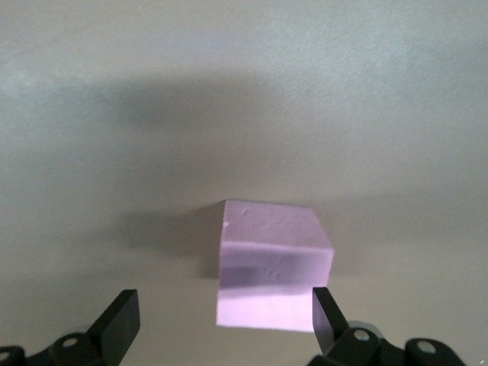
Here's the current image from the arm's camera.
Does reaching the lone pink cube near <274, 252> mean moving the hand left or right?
Right.
